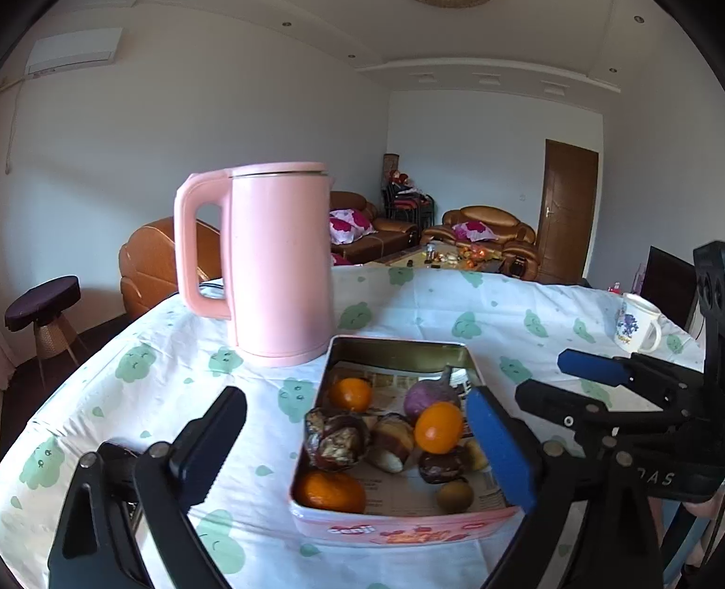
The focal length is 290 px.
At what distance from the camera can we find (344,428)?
0.525 feet

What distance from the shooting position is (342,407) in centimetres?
24.2

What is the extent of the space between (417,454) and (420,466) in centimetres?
3.0

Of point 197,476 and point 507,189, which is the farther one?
point 507,189

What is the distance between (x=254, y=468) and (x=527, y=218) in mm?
4517

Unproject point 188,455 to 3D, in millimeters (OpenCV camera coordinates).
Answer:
(-50, 46, 62)

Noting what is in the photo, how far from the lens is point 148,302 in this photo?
1351 mm

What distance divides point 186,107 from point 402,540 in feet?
9.074

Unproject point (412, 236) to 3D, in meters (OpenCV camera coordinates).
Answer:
(0.654, -0.755, 3.658)

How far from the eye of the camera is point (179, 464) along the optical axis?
2.24 inches

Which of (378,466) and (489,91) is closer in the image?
(378,466)

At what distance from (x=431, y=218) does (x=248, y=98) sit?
10.250 feet

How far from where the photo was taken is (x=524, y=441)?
0.228 feet

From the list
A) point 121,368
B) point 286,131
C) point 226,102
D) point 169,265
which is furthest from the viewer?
point 286,131

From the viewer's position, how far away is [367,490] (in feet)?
0.587

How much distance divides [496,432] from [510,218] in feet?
13.447

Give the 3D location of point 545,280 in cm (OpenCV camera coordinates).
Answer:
(281.0, -24.4, 377.6)

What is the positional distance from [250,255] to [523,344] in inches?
15.84

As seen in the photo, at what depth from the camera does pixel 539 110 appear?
304.3cm

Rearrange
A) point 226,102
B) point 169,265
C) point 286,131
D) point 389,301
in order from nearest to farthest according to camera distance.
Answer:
1. point 389,301
2. point 169,265
3. point 226,102
4. point 286,131

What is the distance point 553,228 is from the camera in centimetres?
352.1

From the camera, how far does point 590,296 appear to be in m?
0.476

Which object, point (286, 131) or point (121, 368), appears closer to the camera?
point (121, 368)
